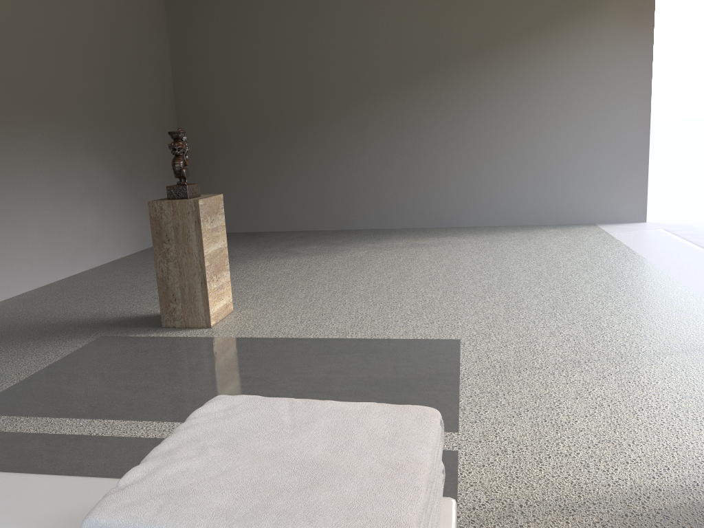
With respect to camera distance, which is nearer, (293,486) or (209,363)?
(293,486)

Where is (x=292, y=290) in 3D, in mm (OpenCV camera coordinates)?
(-395, 216, 4053)

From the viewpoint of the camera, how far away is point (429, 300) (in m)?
3.63

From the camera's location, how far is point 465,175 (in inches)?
250

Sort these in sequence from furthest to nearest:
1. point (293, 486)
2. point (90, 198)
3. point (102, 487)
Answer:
point (90, 198)
point (102, 487)
point (293, 486)

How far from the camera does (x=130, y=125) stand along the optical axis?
584cm

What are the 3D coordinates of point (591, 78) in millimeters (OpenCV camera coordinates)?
(2336, -1747, 5944)

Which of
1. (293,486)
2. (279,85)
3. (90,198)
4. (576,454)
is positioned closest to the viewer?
(293,486)

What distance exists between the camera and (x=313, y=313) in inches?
137

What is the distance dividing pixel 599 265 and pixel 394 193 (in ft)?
8.65

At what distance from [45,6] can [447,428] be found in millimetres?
4509

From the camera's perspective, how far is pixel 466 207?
252 inches

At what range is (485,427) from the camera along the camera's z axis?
2027mm

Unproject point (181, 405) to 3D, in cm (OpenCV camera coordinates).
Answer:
(-65, 56, 233)

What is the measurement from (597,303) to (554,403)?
139cm

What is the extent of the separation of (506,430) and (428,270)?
8.16 ft

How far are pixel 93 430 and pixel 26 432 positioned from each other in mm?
247

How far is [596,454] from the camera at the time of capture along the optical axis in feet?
6.00

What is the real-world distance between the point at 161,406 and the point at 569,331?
1900mm

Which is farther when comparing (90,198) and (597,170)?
(597,170)

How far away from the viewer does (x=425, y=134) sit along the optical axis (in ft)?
20.8

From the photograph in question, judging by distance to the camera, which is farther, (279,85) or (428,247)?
(279,85)

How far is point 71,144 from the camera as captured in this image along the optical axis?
16.3 feet
